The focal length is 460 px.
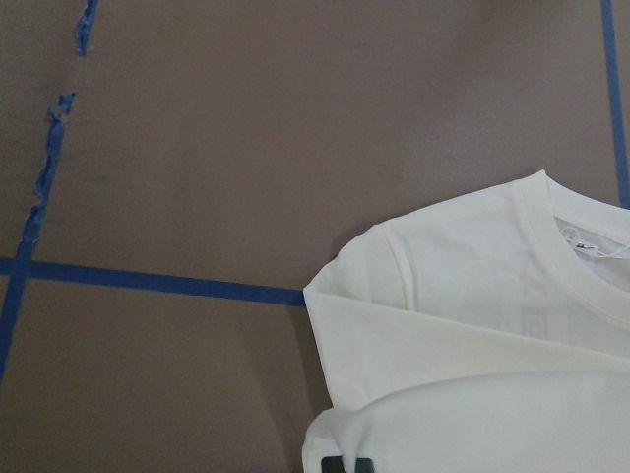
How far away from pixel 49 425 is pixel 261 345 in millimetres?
122

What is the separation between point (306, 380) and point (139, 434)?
0.322 ft

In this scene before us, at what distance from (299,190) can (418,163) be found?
8.7 cm

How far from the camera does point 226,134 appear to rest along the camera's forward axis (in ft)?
0.999

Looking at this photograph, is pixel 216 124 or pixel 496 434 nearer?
pixel 496 434

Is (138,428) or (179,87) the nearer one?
(138,428)

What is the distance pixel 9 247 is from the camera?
0.883 feet

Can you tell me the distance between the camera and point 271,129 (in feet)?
1.016

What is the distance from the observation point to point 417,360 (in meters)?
0.278

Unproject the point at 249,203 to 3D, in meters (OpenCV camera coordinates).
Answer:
(-0.043, -0.023, 0.296)

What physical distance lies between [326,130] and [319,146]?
1.3 cm

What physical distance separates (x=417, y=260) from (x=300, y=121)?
12.3 cm

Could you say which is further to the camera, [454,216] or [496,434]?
[454,216]

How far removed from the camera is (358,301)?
280 mm

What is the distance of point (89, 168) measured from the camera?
11.30 inches

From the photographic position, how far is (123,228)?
28.1 centimetres

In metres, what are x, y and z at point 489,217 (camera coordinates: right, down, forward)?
(0.120, -0.015, 0.314)

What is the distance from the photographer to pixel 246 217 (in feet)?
0.962

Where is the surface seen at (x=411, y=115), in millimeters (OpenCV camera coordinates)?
(69, -88, 327)

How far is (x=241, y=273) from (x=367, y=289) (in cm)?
8.0

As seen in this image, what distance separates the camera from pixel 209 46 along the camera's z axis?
1.044 ft
